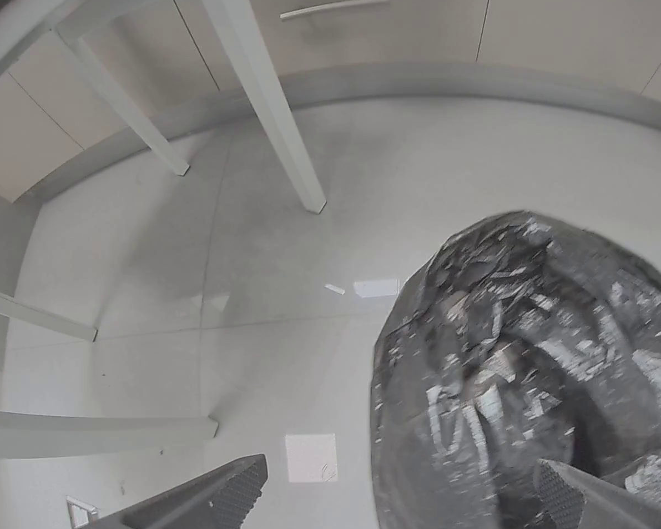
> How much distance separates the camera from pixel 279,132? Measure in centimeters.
32 cm
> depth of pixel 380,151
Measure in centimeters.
50 cm
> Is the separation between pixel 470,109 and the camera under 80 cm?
yes
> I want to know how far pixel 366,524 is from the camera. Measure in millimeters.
264 mm
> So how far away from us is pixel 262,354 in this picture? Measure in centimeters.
39 cm
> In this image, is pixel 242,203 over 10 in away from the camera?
yes
